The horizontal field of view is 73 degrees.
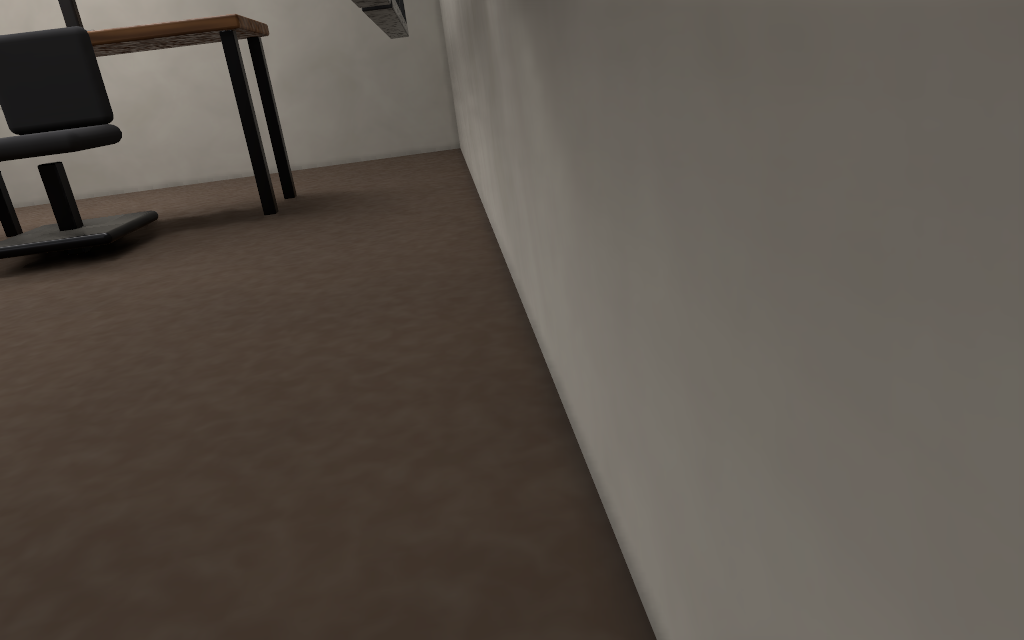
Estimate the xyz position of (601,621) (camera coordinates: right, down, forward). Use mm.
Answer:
(73, 247, 562)

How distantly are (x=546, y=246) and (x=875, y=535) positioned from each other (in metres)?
0.669

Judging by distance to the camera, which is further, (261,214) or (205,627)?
(261,214)

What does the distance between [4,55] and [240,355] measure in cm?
192.5

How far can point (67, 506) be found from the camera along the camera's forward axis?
0.833 m

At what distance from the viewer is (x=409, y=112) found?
14.041 feet

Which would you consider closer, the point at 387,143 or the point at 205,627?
the point at 205,627

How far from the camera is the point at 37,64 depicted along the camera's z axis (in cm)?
237.8

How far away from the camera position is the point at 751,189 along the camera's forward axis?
0.815ft

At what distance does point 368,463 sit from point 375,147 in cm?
376.8

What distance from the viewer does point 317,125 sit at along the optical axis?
167.19 inches

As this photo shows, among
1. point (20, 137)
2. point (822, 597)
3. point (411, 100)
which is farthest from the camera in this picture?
point (411, 100)

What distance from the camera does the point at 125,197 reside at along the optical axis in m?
4.025

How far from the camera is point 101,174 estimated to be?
165.55 inches

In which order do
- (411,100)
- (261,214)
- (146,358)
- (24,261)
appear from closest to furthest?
(146,358) < (24,261) < (261,214) < (411,100)

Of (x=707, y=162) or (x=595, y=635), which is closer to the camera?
(x=707, y=162)

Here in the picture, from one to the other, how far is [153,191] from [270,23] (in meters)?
1.228

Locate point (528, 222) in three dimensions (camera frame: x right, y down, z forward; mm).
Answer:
(24, -144, 1014)

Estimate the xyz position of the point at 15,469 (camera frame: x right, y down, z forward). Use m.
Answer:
(-0.681, 0.205, 0.941)

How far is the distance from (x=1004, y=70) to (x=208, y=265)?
2127 mm

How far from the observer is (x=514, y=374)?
3.402 feet

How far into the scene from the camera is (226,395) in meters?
1.094

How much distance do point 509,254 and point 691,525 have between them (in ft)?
3.739
